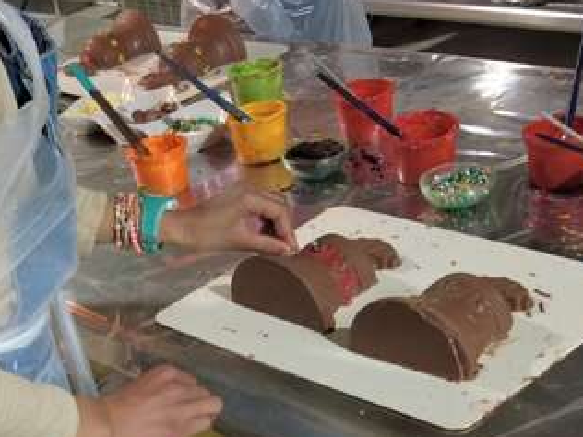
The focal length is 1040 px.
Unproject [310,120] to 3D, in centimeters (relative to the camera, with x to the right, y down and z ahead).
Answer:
(3, -17, 179)

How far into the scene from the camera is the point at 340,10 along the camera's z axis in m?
2.37

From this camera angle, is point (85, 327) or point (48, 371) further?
point (85, 327)

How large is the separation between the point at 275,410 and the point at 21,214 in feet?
1.06

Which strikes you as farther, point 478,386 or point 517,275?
point 517,275

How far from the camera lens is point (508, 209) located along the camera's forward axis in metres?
1.37

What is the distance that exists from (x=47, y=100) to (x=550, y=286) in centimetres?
59

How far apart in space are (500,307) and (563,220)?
277mm

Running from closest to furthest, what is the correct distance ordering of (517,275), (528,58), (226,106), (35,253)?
(35,253) < (517,275) < (226,106) < (528,58)

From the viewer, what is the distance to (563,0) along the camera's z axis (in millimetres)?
2826

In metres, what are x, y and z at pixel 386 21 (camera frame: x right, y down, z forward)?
(0.29, -0.61, 3.24)

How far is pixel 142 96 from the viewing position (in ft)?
6.46

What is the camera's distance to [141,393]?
38.7 inches

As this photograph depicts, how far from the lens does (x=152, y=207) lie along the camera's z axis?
1280mm

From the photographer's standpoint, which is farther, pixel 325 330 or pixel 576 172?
pixel 576 172

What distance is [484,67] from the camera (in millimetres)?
1893

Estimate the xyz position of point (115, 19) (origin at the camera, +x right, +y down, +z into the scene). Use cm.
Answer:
(-43, -48, 251)

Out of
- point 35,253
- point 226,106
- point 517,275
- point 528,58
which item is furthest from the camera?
point 528,58

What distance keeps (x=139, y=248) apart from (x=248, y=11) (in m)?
1.14

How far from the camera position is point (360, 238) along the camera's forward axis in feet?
4.27

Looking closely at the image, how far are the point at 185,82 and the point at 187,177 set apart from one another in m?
0.48

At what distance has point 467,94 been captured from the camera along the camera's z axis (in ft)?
5.86

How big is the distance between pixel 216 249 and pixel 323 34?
3.88 feet
